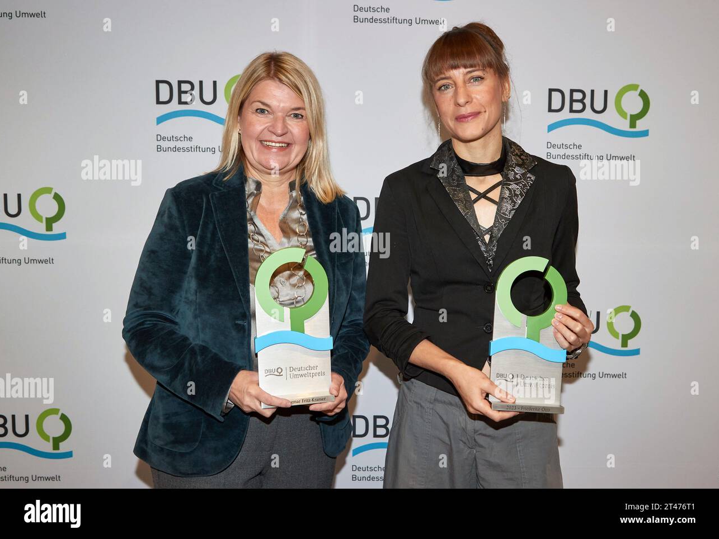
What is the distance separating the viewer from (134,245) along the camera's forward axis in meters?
2.28

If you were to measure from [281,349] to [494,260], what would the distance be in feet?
1.77

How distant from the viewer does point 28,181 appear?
225 cm

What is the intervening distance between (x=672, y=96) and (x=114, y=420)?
2642mm

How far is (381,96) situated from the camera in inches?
88.7

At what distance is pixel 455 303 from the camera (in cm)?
137

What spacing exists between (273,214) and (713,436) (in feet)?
6.97

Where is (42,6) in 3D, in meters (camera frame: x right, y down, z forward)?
(-1.24, -1.03, 2.20)

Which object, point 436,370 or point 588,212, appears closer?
point 436,370

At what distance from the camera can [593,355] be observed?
2.38 meters

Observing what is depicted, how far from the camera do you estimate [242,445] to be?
1353mm

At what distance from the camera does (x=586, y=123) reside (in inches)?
90.3

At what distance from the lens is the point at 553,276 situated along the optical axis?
4.20 ft

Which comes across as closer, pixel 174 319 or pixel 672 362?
pixel 174 319

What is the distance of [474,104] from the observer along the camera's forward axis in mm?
1384

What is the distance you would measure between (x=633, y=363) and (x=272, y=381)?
175cm

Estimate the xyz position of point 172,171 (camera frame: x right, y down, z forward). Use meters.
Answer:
(-0.75, -0.39, 2.27)

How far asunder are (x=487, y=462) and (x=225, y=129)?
105 cm

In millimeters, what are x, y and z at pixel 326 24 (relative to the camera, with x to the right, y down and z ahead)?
(-129, -958, 2211)

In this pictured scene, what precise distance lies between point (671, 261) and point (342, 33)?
64.0 inches
